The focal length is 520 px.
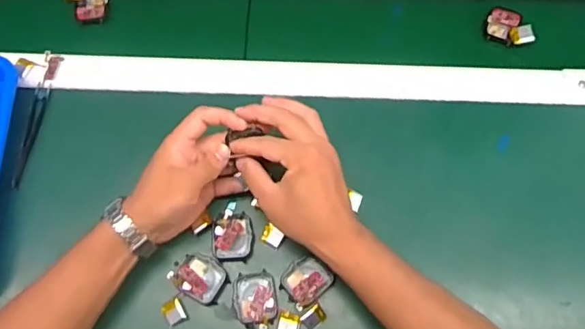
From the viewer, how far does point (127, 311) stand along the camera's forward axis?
0.473 m

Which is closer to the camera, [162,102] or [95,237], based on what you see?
[95,237]

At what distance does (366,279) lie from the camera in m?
0.420

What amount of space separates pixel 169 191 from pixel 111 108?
0.208m

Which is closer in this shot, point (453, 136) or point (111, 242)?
point (111, 242)

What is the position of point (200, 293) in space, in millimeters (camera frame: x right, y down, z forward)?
(-84, 118, 473)

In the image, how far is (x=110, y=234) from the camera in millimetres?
443

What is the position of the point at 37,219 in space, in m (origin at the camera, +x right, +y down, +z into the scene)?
(-0.279, 0.060, 0.568)

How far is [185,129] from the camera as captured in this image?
462 mm

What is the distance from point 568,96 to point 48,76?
555 millimetres

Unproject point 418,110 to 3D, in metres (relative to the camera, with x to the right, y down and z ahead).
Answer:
(0.134, -0.057, 0.548)

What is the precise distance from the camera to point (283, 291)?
48.0 centimetres

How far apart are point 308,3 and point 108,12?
23.0 cm

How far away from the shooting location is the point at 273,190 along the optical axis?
1.425 feet

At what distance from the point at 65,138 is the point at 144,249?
0.196 metres

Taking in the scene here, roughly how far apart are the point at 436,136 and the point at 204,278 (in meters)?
0.275

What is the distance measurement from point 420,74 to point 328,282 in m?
0.255

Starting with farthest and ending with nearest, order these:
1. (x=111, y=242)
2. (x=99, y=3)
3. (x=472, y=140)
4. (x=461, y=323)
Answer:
(x=99, y=3)
(x=472, y=140)
(x=111, y=242)
(x=461, y=323)

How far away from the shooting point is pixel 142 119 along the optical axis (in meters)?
0.632

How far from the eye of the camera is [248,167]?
45.8cm

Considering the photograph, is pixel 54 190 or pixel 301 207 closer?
pixel 301 207

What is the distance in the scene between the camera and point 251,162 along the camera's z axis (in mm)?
457

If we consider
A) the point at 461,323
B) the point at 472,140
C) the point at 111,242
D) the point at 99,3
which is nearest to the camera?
the point at 461,323
